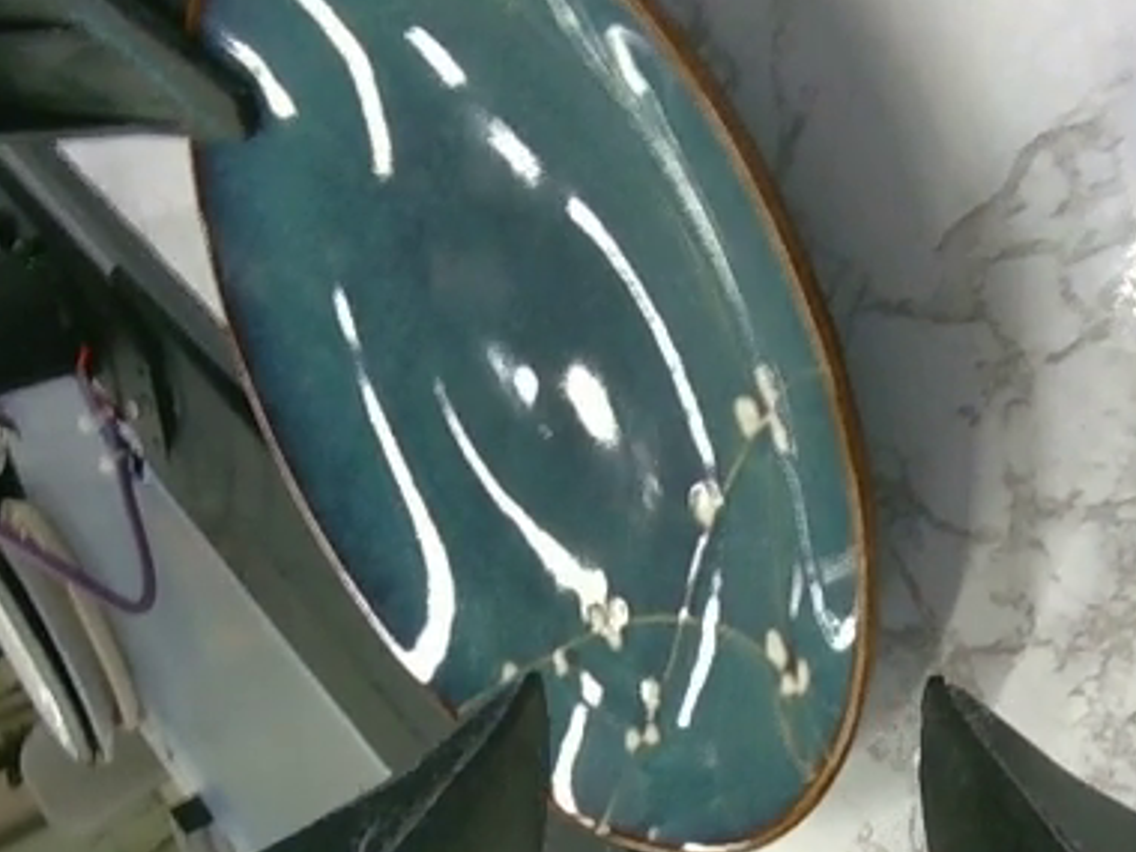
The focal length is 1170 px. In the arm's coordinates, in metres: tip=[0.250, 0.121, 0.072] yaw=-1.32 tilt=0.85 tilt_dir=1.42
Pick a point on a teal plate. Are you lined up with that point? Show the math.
Teal plate: pixel (533, 333)
Where the gripper would land if lowered vertically: (1029, 531)
Gap right in the image ~ -0.122 m
Gap up in the image ~ 0.001 m
Image right, in the arm's axes = (cos(yaw), sin(yaw)) = (cos(-1.32), sin(-1.32)) = (0.248, -0.969)
Image up, in the arm's axes = (-sin(yaw), cos(yaw)) = (0.969, 0.248)
Move = gap right * image right + gap up * image up = -0.122 * (0.248, -0.969) + 0.001 * (0.969, 0.248) = (-0.029, 0.118) m
Goal = tip + move = (0.250, 0.121) + (-0.029, 0.118) = (0.221, 0.239) m
Distance to move = sqrt((-0.029)**2 + 0.118**2) = 0.122 m
Lined up (within 0.02 m)? 0.122 >= 0.02, so no
